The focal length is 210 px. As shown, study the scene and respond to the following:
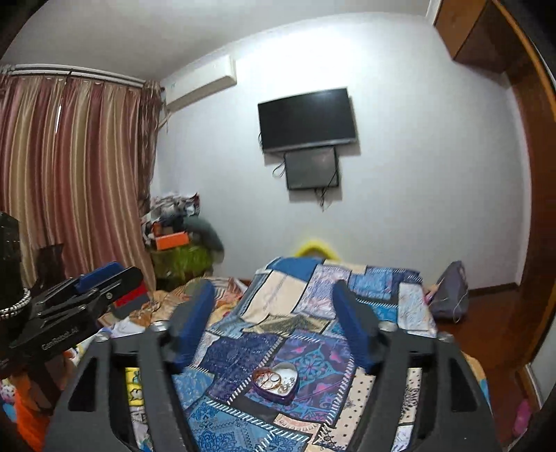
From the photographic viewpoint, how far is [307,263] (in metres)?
1.019

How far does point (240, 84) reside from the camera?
1.645 m

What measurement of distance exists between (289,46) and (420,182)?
159.7 centimetres

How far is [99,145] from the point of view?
1.413 m

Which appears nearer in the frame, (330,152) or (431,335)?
(431,335)

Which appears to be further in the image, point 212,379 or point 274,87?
point 274,87

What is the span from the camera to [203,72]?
5.269 feet

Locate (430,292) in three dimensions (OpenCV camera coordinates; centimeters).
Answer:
(120.7, 47.5, 125.0)

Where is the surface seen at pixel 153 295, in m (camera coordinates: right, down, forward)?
(-0.720, 0.397, 1.129)

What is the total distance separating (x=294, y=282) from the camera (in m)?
0.915

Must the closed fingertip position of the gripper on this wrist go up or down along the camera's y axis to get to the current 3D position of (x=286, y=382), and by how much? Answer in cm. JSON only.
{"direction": "down", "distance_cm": 28.4}

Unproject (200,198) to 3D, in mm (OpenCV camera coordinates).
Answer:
(-700, -309, 2037)

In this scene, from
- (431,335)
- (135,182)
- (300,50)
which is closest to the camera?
(431,335)

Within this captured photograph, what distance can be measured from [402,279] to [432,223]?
2.815 feet

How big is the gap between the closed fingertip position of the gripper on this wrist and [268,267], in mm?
880

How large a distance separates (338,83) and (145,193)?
216.3 centimetres

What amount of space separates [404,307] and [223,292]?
983mm

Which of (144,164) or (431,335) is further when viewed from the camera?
(144,164)

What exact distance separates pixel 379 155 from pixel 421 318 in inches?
46.43

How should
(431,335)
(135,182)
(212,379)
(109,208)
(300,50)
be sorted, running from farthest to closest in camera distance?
(135,182) > (109,208) > (300,50) > (431,335) > (212,379)

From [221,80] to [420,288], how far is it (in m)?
2.134

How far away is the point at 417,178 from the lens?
1.276m

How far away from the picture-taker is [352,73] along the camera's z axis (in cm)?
127.3

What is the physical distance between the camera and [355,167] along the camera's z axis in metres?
1.451

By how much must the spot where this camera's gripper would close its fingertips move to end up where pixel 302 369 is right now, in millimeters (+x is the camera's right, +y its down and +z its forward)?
(72, 287, 292)

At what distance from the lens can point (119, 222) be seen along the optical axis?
1.635m

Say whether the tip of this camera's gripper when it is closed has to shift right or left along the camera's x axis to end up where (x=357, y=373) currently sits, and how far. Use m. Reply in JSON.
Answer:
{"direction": "right", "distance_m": 0.192}
